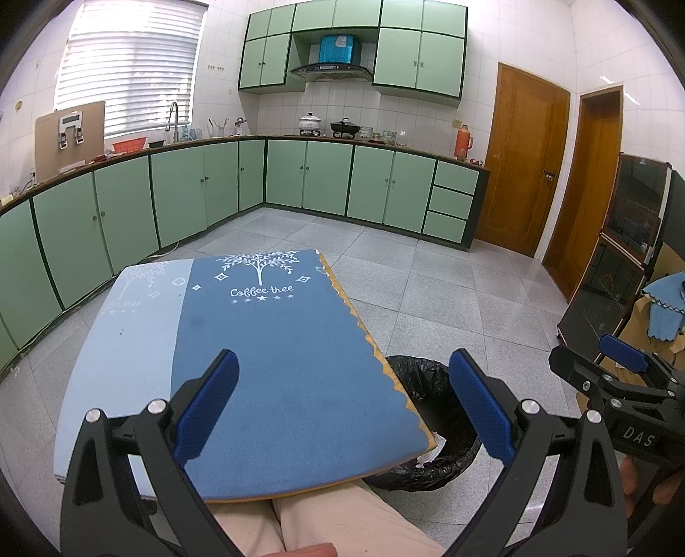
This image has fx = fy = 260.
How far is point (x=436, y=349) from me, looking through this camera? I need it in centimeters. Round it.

115

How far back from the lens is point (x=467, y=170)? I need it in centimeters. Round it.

190

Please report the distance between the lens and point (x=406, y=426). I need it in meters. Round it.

0.30

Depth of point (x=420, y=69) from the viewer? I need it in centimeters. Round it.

167

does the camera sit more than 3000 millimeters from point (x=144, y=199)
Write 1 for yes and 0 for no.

0

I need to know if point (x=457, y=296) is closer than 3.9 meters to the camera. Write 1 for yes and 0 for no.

1

